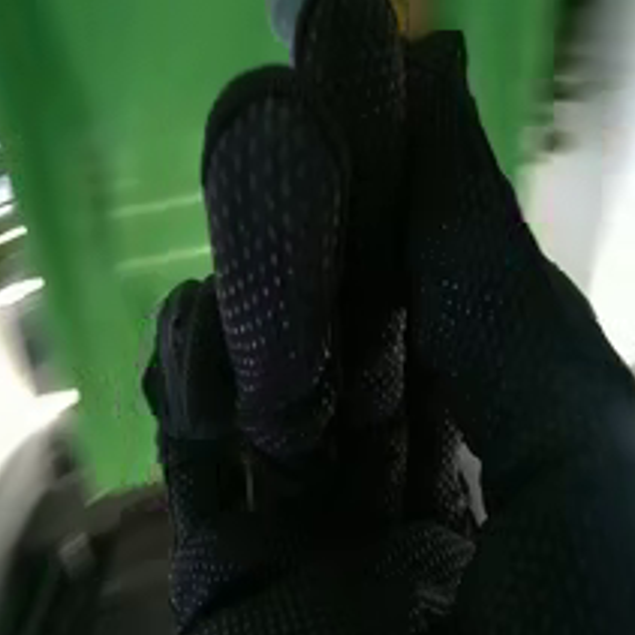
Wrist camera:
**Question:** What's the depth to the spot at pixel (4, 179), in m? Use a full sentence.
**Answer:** Measured from the camera, the spot at pixel (4, 179) is 1.04 m away.

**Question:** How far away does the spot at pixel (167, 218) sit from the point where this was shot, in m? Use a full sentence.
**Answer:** The spot at pixel (167, 218) appears at a camera distance of 1.21 m.

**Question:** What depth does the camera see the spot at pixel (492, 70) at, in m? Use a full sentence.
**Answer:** Relative to the camera, the spot at pixel (492, 70) sits at a depth of 1.20 m.

